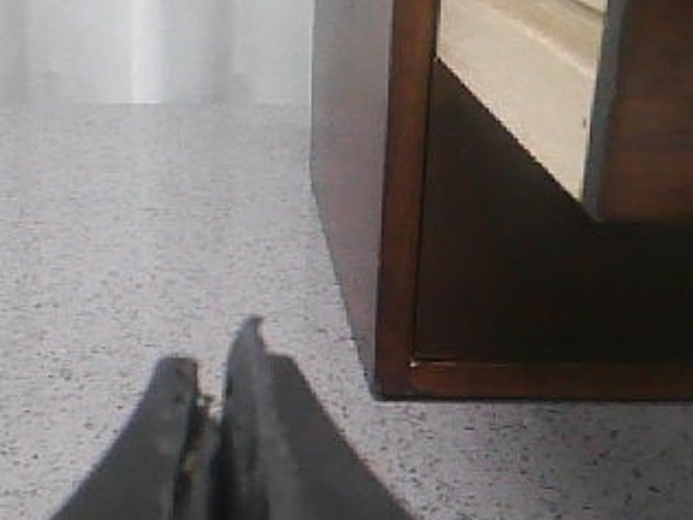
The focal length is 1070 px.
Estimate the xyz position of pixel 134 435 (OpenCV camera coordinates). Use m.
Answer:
(-0.021, 0.017, 0.104)

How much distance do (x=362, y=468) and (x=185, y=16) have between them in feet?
2.215

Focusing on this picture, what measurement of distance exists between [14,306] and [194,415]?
325 mm

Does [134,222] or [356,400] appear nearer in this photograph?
[356,400]

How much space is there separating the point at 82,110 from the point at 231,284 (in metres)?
0.340

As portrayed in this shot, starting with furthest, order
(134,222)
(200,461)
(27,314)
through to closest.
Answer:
1. (134,222)
2. (27,314)
3. (200,461)

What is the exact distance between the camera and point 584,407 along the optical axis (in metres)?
0.365

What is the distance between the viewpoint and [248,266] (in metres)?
0.469

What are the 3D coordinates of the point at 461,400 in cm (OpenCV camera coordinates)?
(3.7, 4.6, 36.3)

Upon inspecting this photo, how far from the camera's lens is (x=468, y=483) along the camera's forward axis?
0.319 meters

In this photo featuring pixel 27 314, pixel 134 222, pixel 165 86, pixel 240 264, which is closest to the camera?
pixel 27 314

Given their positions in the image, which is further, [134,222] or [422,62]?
[134,222]

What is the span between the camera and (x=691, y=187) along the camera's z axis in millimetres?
197

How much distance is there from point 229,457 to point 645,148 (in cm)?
10.8

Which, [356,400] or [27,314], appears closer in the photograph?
[356,400]

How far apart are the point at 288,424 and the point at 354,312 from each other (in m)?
0.293

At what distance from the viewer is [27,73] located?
2.412 ft

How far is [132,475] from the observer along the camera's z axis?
3.69 inches

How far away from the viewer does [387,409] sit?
0.357 meters

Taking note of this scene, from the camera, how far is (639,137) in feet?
0.633

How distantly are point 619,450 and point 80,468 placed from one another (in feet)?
0.531

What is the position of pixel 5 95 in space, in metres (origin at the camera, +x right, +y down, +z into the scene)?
(-0.241, -0.116, 0.738)

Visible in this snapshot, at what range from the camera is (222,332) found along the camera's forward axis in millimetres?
403
